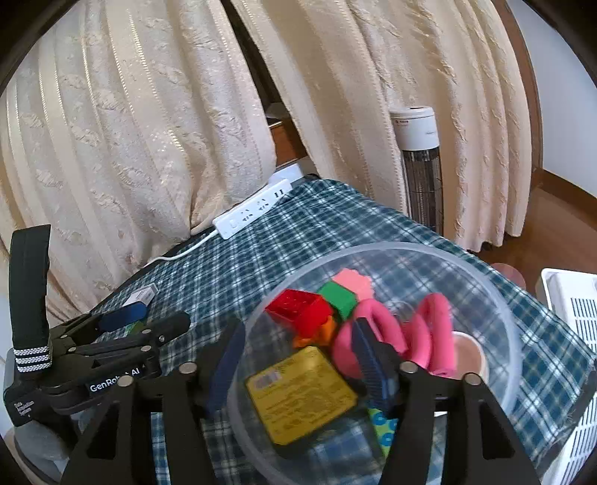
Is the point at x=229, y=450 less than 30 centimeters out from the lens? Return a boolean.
True

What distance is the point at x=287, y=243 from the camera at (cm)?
Maybe 34.9 centimeters.

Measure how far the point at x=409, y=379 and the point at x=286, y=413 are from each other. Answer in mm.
Roughly 91 millimeters.

